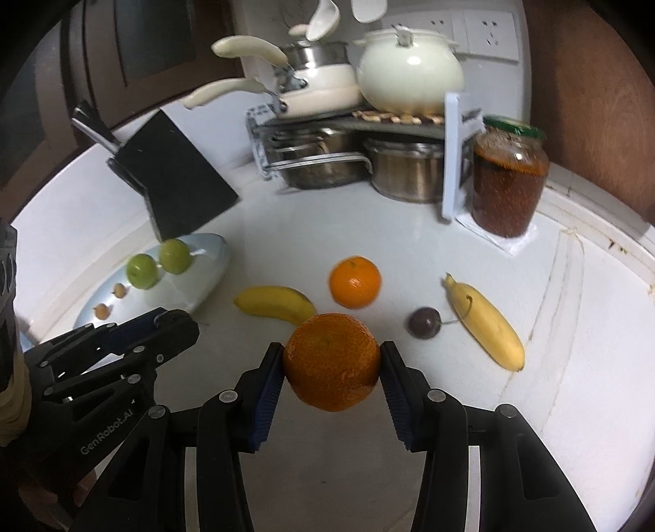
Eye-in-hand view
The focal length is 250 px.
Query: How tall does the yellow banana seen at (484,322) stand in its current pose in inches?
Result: 1.1 in
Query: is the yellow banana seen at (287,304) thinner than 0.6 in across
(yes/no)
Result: No
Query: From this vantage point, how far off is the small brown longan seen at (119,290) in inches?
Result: 11.4 in
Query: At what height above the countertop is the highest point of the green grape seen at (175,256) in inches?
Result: 1.9 in
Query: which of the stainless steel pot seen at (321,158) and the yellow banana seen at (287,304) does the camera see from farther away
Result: The stainless steel pot
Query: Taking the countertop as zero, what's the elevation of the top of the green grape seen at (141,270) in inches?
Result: 2.0 in
